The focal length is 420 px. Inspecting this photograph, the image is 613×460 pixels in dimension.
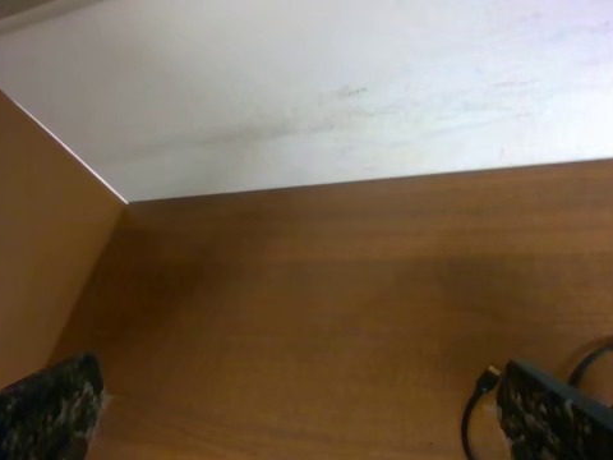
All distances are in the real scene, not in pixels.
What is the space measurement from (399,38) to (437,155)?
0.197 meters

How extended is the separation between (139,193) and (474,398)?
0.696m

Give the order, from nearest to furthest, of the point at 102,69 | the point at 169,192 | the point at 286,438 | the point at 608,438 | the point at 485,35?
the point at 608,438 < the point at 485,35 < the point at 286,438 < the point at 102,69 < the point at 169,192

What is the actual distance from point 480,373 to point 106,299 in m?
0.605

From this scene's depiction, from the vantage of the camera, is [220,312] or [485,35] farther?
[220,312]

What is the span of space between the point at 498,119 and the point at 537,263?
7.61 inches

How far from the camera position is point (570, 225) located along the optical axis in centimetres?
52.3

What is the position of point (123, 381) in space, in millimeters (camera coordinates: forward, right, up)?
(610, -271, -224)

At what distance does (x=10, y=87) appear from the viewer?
64.6 cm

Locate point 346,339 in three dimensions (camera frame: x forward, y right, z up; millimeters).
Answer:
(535, 52, -141)

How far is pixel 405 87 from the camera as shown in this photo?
0.527m

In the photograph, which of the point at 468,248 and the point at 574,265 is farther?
the point at 468,248

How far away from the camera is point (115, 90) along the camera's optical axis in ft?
2.019

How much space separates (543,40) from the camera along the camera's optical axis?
44.7cm

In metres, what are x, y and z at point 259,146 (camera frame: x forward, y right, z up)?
(0.662, -0.074, 0.133)

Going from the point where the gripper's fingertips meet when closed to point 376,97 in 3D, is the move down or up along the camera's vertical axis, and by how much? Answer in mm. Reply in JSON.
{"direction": "up", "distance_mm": 209}

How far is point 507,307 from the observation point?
0.490m

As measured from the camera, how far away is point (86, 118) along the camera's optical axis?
0.677 m

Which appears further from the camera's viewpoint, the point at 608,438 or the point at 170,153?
the point at 170,153

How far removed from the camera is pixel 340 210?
0.665m

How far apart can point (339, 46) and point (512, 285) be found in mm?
358

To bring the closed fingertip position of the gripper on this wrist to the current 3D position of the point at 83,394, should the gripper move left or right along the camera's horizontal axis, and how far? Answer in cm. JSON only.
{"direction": "left", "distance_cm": 4.6}

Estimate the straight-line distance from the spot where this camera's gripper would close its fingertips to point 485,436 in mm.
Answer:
416

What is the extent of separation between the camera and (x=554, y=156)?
1.893 ft

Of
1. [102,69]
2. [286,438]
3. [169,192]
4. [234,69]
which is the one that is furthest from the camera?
[169,192]

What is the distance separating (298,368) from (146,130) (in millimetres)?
448

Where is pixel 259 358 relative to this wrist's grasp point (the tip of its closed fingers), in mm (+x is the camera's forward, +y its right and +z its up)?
(464, -63, -139)
